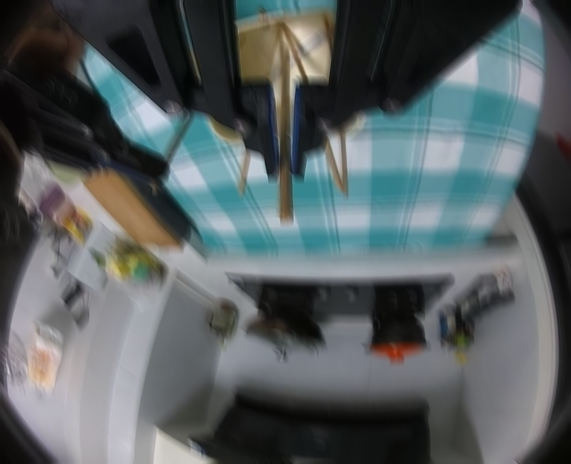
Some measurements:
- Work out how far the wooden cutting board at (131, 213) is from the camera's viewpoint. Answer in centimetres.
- ~47.8 cm
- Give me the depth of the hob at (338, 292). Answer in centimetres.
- ~68.0 cm
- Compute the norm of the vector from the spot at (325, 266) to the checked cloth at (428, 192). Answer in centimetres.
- ~31.6 cm
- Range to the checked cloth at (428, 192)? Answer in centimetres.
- ~37.3 cm
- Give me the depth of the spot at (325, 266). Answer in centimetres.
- ~56.6 cm
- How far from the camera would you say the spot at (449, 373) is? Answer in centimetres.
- ~64.0 cm
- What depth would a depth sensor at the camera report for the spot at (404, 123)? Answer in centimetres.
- ~27.9 cm
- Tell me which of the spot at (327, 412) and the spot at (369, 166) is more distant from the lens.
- The spot at (327, 412)
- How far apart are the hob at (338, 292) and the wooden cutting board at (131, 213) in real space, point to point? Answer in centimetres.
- ~65.9 cm
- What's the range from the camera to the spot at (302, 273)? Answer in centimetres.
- ~61.9 cm
